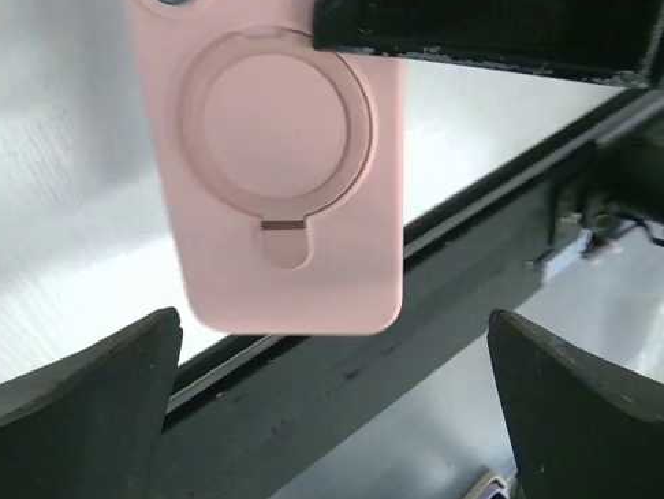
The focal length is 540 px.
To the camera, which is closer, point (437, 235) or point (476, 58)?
point (476, 58)

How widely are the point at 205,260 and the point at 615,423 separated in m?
0.13

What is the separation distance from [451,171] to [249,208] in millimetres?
224

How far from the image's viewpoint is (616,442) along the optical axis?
7.9 centimetres

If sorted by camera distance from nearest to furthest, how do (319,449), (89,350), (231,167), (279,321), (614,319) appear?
(89,350)
(231,167)
(279,321)
(319,449)
(614,319)

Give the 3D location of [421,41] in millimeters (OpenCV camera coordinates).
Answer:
(22, -51, 132)

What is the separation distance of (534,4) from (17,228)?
197mm

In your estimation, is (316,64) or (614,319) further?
(614,319)

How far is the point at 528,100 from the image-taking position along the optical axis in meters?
0.37

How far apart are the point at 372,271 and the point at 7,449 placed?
115mm

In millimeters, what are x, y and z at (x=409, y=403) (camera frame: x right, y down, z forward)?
(68, 135, 466)

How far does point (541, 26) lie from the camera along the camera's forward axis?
124 mm

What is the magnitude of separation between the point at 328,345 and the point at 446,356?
147 millimetres

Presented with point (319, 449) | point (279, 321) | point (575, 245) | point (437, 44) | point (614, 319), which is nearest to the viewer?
point (437, 44)

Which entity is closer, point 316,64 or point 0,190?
point 316,64

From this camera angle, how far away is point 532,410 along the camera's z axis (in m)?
0.11

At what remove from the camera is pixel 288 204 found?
159mm

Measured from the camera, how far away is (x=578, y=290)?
575mm

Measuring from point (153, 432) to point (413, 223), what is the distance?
257 mm

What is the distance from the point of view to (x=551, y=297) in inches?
21.35

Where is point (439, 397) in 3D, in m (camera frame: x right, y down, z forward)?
(0.100, 0.137, 0.495)

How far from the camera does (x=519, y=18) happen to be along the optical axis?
0.12 metres

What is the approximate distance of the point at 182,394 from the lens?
308mm
